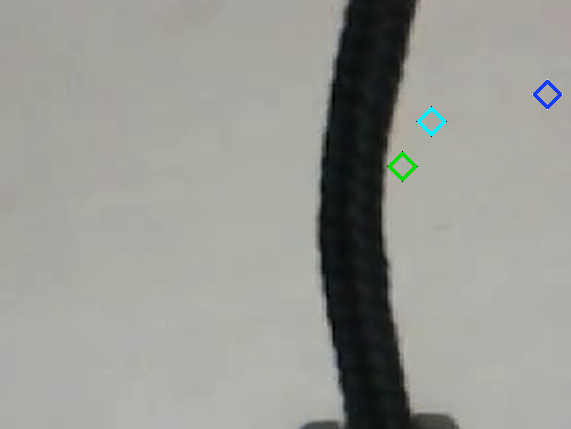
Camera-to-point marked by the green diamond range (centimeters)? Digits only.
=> 31.1
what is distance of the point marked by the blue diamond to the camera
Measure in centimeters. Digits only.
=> 33.3
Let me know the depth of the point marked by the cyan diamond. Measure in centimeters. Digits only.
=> 31.9
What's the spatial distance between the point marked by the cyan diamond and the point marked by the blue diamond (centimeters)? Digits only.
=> 4.5
